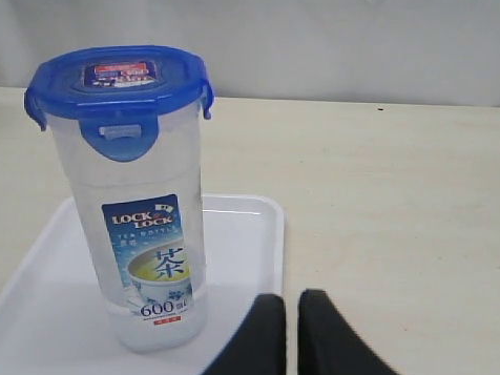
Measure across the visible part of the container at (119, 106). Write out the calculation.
Real span ~ 17.7 cm
Edges: (99, 48), (205, 316)
Span in the image = sqrt((205 - 99)**2 + (316 - 48)**2) = 288 px
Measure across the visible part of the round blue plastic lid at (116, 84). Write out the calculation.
Real span ~ 8.3 cm
Edges: (26, 91), (207, 79)
Span in the image = sqrt((207 - 26)**2 + (91 - 79)**2) = 181 px
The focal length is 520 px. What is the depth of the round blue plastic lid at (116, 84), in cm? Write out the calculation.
Depth = focal length * real span / span in the image = 520 * 8.3 / 181 = 23.8 cm
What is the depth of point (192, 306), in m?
0.33
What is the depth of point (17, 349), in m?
0.34
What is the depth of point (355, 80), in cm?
66.8
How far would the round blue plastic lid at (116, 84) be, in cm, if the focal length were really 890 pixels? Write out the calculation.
Depth = focal length * real span / span in the image = 890 * 8.3 / 181 = 40.8 cm
